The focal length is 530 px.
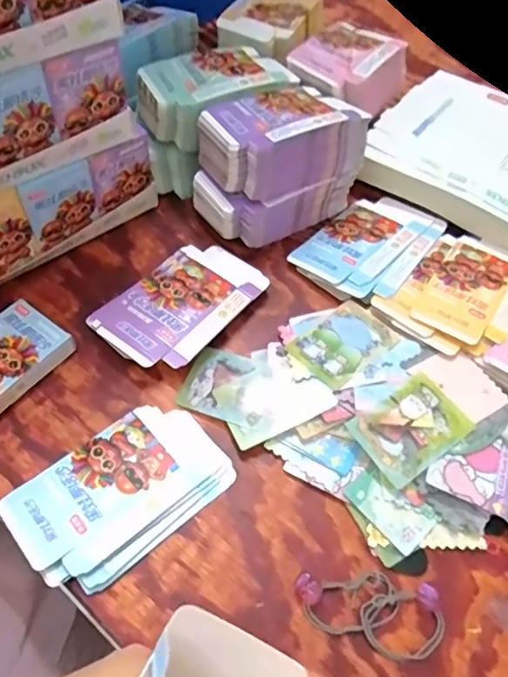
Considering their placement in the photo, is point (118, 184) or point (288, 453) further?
point (118, 184)

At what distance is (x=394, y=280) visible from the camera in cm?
51.4

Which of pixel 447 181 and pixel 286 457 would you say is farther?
pixel 447 181

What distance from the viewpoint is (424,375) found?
449 mm

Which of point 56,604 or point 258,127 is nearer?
point 56,604

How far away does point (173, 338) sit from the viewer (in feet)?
1.525

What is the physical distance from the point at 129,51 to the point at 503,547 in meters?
0.580

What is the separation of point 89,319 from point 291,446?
0.216 metres

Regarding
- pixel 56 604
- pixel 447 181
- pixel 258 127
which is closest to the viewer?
pixel 56 604

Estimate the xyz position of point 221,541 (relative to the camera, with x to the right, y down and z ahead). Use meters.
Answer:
(-0.024, 0.150, 0.393)

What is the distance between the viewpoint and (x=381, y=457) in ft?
1.344

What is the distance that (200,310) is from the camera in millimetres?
484

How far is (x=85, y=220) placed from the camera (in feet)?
1.705

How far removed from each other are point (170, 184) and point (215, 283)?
15.2cm

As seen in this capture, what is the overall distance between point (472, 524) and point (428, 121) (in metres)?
0.438

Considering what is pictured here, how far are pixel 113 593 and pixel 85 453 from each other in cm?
10.4

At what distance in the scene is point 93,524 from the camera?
1.256 feet

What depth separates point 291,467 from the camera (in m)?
0.419

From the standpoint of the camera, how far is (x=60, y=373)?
46.1 centimetres

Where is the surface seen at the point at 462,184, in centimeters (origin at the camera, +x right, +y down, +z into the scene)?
(21.4, -15.8, 54.6)

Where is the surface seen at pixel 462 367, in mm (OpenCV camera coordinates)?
(183, 26, 465)

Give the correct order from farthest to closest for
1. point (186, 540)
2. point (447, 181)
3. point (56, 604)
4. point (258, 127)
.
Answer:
point (447, 181) > point (258, 127) > point (56, 604) > point (186, 540)

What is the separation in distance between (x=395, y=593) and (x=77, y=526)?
0.751ft
